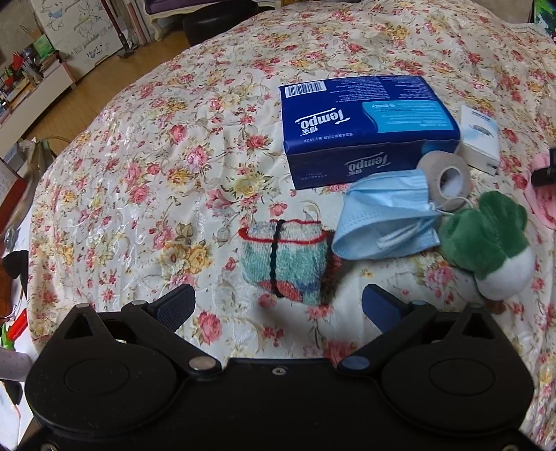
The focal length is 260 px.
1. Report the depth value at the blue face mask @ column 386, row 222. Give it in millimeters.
About 148 mm from the camera.
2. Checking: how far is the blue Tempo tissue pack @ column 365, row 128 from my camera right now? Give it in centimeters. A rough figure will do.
Somewhere near 18 cm.
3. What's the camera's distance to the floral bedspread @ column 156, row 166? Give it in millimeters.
I'd say 264 mm.
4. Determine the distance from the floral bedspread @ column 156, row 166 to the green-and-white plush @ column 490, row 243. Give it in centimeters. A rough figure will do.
Around 32 cm.
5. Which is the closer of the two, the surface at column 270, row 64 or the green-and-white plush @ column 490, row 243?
The green-and-white plush @ column 490, row 243 is nearer the lens.
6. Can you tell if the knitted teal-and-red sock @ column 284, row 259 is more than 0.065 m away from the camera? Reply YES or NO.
YES
